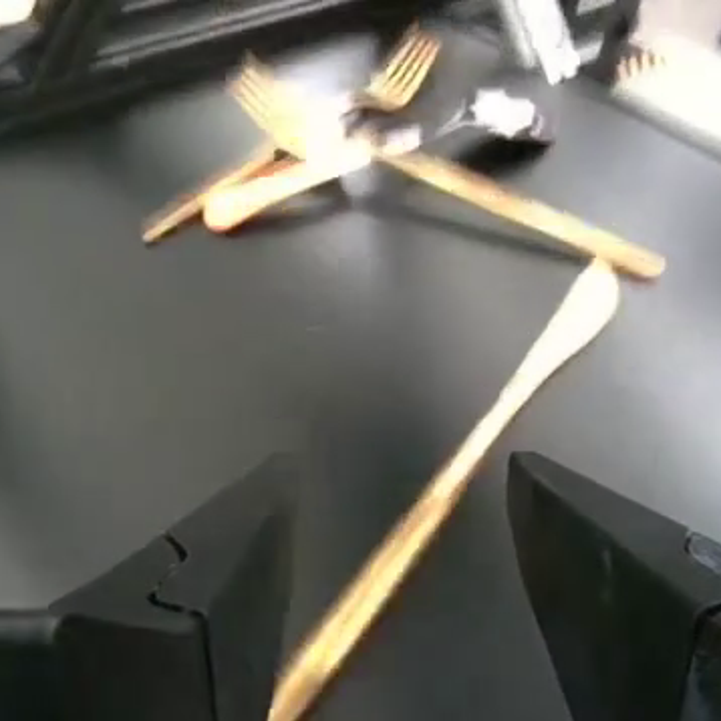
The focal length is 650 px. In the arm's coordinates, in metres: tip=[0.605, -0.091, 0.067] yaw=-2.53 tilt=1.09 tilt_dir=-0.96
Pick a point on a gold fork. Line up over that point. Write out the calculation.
Gold fork: at (393, 83)
Where the gripper would land: (388, 627)
Offset right in the image: about 0.015 m
Offset up in the image: about 0.275 m
Image right, in the arm's axes = (cos(yaw), sin(yaw)) = (cos(-2.53), sin(-2.53)) = (-0.819, -0.574)
Image up, in the arm's axes = (-sin(yaw), cos(yaw)) = (0.574, -0.819)
Move = offset right * image right + offset up * image up = 0.015 * (-0.819, -0.574) + 0.275 * (0.574, -0.819) = (0.146, -0.234) m
Goal = tip + move = (0.605, -0.091) + (0.146, -0.234) = (0.751, -0.325) m
Length of the move = sqrt(0.146^2 + (-0.234)^2) = 0.276 m
Lined up before the move (within 0.02 m)? 0.276 >= 0.02, so no
